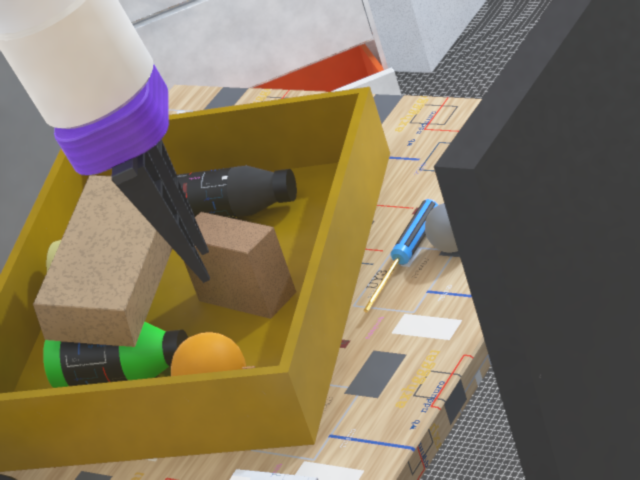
What's the depth of the screwdriver seen at x=406, y=244 in this frame? I need it in meters. Format: JSON
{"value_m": 1.77}

From this vantage point, how far off is the box seen at x=242, y=267? I need it in meters. Format: JSON
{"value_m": 1.74}

Estimate the distance between the camera and pixel x=29, y=431. I need it in meters. Format: JSON
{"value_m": 1.66}

what is distance of the bottle seen at x=111, y=359 to the camera
I need it in meters. Format: JSON
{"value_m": 1.71}

